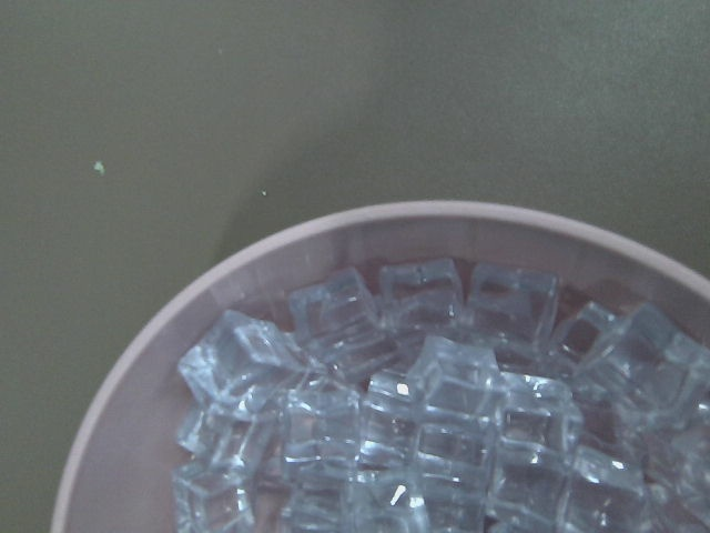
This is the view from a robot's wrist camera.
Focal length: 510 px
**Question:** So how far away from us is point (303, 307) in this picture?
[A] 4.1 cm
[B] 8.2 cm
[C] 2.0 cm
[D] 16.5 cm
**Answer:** [D]

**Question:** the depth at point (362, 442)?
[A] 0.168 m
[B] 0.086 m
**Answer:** [A]

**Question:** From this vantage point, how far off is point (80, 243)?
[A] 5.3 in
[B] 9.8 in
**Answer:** [B]

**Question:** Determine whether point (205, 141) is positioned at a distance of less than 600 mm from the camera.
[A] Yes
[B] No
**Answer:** [A]

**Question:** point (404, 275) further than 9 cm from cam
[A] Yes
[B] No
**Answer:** [A]

